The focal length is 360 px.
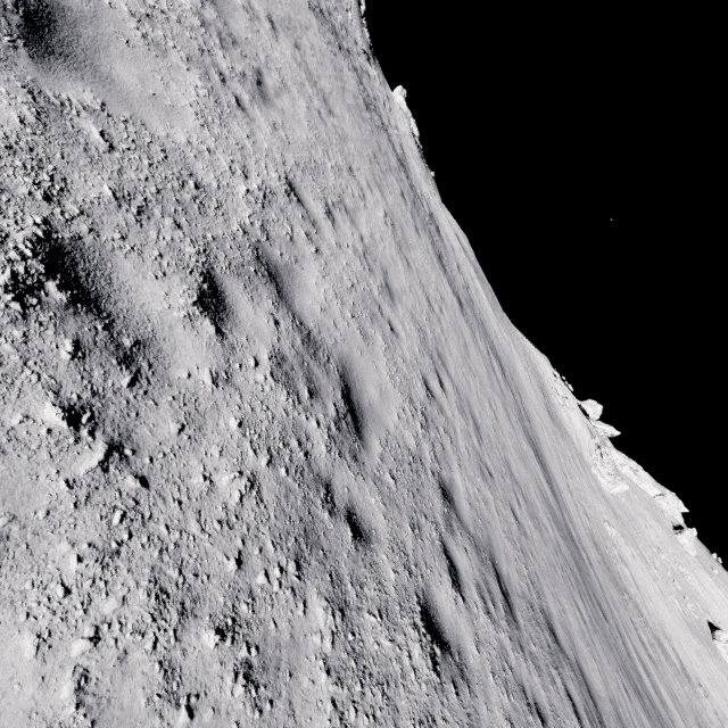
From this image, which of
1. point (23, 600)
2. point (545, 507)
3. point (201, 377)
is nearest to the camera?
point (23, 600)

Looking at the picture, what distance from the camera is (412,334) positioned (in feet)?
25.3

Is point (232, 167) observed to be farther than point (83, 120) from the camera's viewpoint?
Yes

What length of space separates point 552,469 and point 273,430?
74.3ft

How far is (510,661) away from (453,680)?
1.86 meters

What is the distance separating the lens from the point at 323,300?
483 centimetres

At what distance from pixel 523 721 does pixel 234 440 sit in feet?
15.8

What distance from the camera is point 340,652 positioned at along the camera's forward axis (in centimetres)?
246

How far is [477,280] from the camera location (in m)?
31.4

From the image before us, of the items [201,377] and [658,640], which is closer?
[201,377]

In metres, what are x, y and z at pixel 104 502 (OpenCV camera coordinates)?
(-1.21, 0.64, 1.70)

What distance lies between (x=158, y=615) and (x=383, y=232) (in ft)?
29.4

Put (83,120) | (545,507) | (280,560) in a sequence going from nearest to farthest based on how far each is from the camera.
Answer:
(280,560) < (83,120) < (545,507)

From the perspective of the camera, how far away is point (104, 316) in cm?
212

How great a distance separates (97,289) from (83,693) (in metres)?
1.94

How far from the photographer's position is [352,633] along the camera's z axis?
8.60 ft

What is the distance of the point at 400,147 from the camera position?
22531 millimetres

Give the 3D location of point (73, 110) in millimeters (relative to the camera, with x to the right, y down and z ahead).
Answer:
(-2130, -1855, 2668)

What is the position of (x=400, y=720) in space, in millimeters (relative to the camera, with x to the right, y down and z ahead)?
(267, 2572, 2625)

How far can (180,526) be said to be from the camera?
1.94 m

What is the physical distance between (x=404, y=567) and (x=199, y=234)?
370 cm

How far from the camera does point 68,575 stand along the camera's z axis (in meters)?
1.47

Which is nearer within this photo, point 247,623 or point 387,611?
point 247,623
